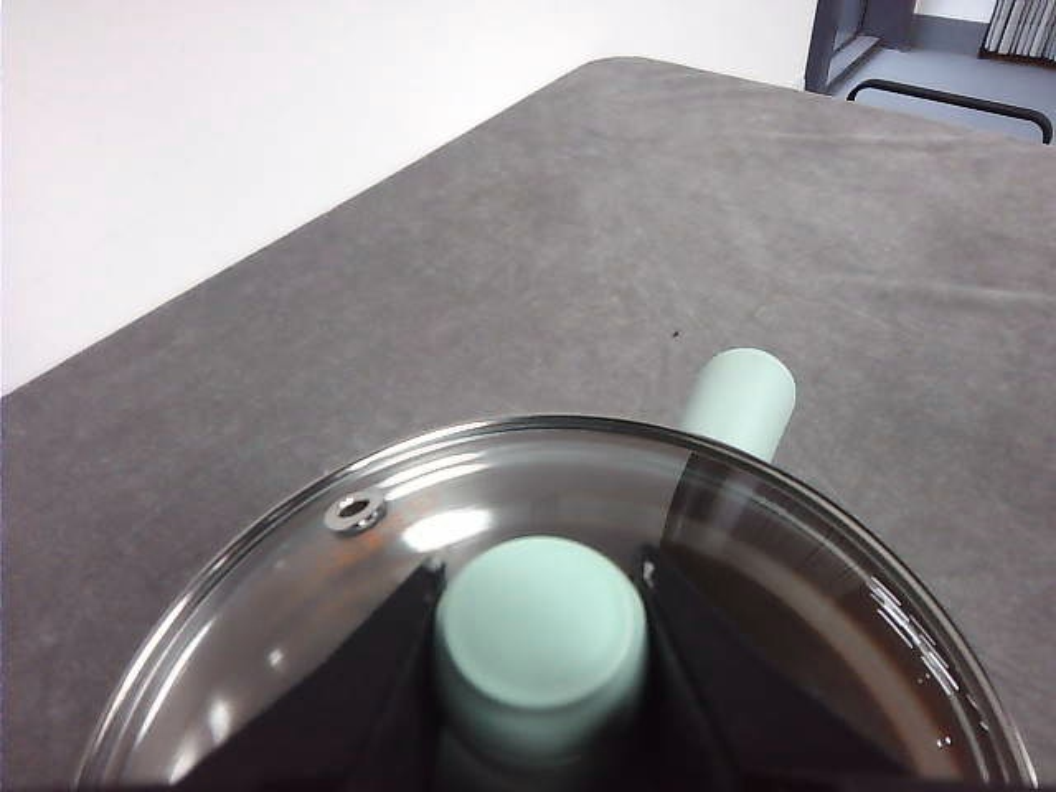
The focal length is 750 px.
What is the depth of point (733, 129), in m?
0.632
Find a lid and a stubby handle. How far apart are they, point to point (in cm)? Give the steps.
Lid: pixel (792, 563), depth ≈ 17.0 cm
Stubby handle: pixel (738, 401), depth ≈ 22.6 cm
Gap across the image ≈ 3.6 cm
Depth gap = 22.6 - 17.0 = 5.6 cm
Total distance = sqrt(gap across the image^2 + depth gap^2) = sqrt(3.6^2 + 5.6^2) = 6.7 cm
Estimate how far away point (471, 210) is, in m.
0.556
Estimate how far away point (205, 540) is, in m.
0.349
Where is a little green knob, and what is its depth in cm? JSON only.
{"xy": [540, 619], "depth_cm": 10.3}
